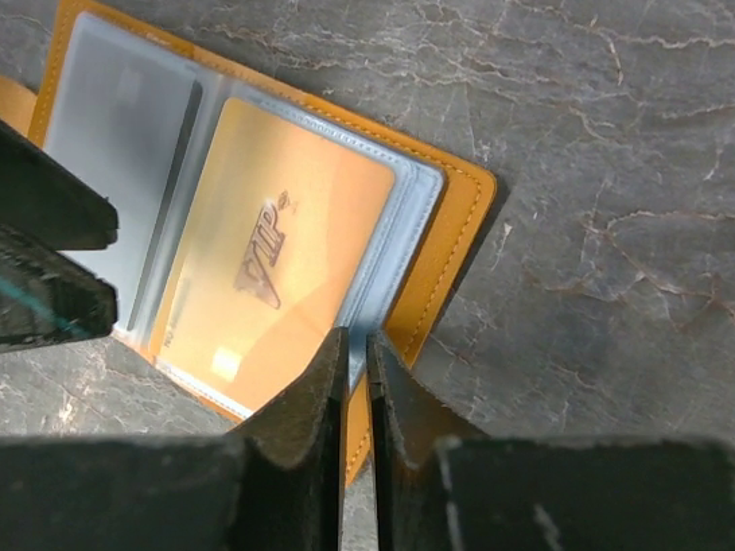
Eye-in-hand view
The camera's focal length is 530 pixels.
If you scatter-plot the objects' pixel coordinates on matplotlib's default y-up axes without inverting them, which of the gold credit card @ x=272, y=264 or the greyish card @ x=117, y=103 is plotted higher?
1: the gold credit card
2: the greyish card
1
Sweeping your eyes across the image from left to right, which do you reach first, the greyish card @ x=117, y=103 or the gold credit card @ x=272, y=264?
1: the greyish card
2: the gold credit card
1
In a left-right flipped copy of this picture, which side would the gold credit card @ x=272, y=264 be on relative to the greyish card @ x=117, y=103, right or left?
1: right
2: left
2
